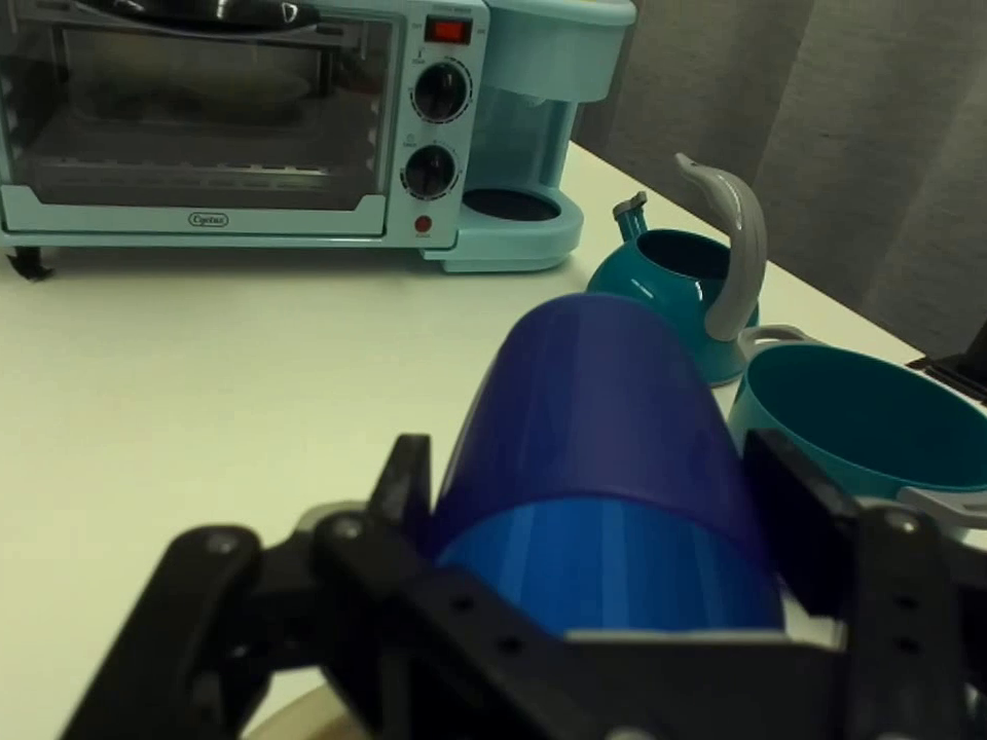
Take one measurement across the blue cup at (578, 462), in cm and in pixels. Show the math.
Physical span: about 5.7 cm
Edges: (449, 463), (738, 462)
Span in the image = sqrt((738 - 449)^2 + (463 - 462)^2) = 289 px
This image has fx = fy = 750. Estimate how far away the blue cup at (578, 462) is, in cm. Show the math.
Depth = focal length * physical span / span in the image = 750 * 5.7 / 289 = 14.8 cm
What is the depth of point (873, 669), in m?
0.080
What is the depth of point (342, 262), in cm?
56.6
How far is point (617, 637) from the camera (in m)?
0.097
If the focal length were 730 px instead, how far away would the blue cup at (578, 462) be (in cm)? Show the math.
Depth = focal length * physical span / span in the image = 730 * 5.7 / 289 = 14.4 cm
